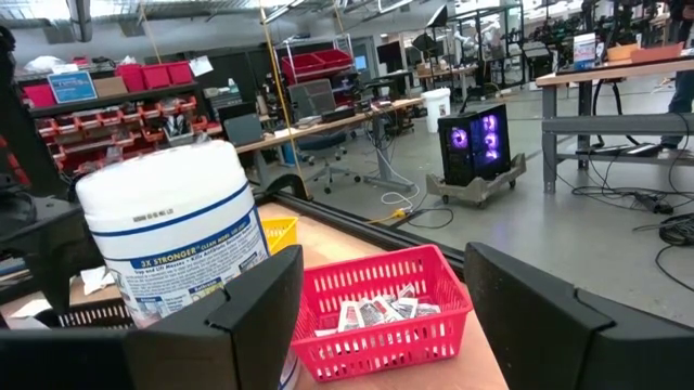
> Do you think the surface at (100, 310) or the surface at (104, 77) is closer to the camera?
the surface at (100, 310)
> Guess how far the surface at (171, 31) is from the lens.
4.15 meters
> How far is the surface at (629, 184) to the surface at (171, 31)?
4.77 meters
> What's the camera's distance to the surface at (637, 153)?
2.01 meters
